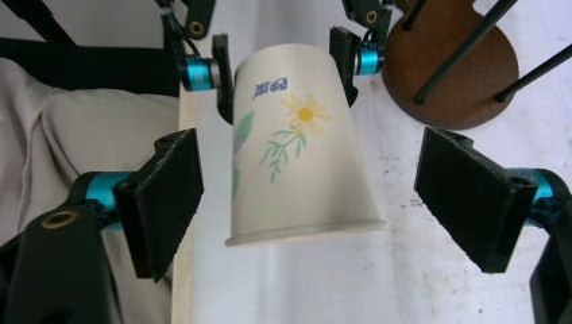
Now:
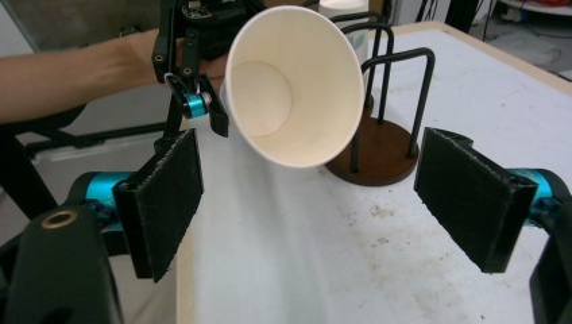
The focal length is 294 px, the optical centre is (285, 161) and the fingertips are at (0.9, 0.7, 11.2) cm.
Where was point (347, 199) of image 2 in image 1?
[394, 134]
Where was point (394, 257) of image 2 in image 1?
[420, 225]
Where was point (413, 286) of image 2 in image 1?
[427, 263]
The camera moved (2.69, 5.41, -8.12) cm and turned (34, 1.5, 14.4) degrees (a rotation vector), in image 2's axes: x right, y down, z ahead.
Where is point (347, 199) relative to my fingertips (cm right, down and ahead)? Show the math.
In image 1: (394, 134)
Lens distortion: small
Corrected for the turn = (394, 134) rotated by (-34, -1.5, -14.4) degrees = (409, 289)
Shift in y = 289 - 199 = 90 px
Pixels from centre = 289 - 161 = 128 px
Depth = (focal length * move down - pixels from centre * move ahead) / shift = (294 * 5.41 - 128 * (-8.12)) / 90 = (1590.54 - (-1039.36)) / 90 = 2629.9 / 90 = 29.2 cm
Right of the camera = (x - centre x) * depth / focal length = (347 - 285) * 29.2 / 294 = 6.2 cm
Down from the camera = (y - centre y) * depth / focal length = (199 - 161) * 29.2 / 294 = 3.8 cm
From the fingertips = (right, down, depth) - fingertips = (6.2, 3.8, 29.2) - (0.9, 0.7, 11.2) = (5.3, 3.1, 18.0) cm
If I closed now, would that point be between the fingertips? no
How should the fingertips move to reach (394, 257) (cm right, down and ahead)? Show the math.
In image 1: (420, 225)
Lens distortion: small
Corrected for the turn = (420, 225) rotated by (-34, -1.5, -14.4) degrees = (498, 405)
Shift in y = 405 - 257 = 148 px
Pixels from centre = 405 - 161 = 244 px
Depth = (focal length * move down - pixels from centre * move ahead) / shift = (294 * 5.41 - 244 * (-8.12)) / 148 = (1590.54 - (-1981.28)) / 148 = 3571.82 / 148 = 24.1 cm
Right of the camera = (x - centre x) * depth / focal length = (394 - 285) * 24.1 / 294 = 8.9 cm
Down from the camera = (y - centre y) * depth / focal length = (257 - 161) * 24.1 / 294 = 7.9 cm
From the fingertips = (right, down, depth) - fingertips = (8.9, 7.9, 24.1) - (0.9, 0.7, 11.2) = (8.0, 7.2, 12.9) cm
If I closed now, would that point be between the fingertips? no
